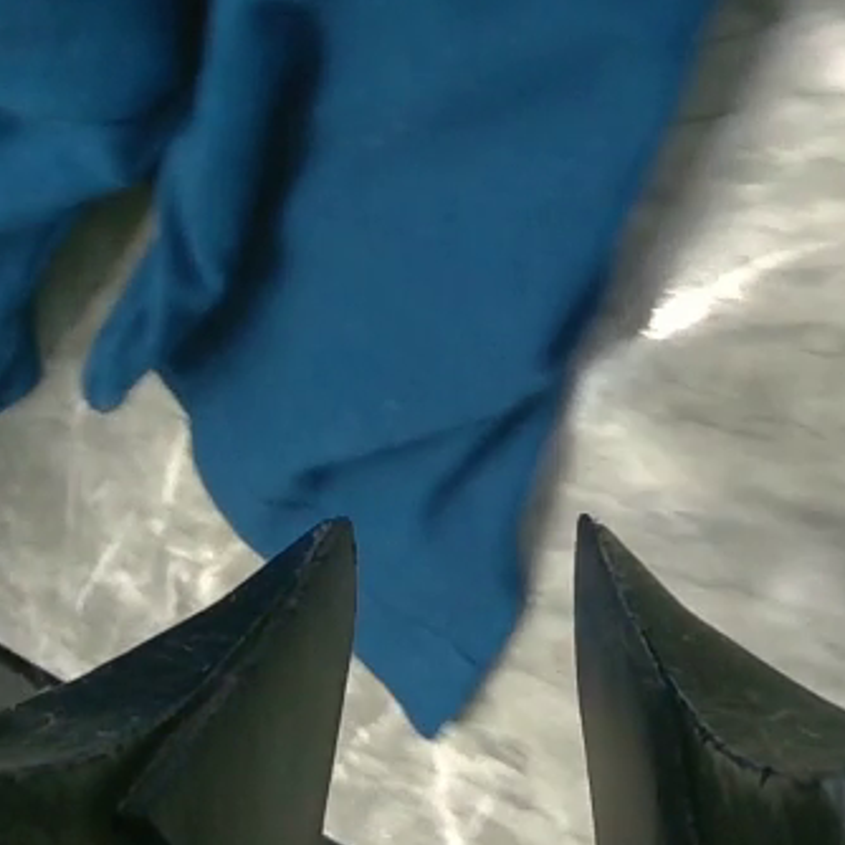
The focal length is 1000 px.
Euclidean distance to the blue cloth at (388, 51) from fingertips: 0.078m.
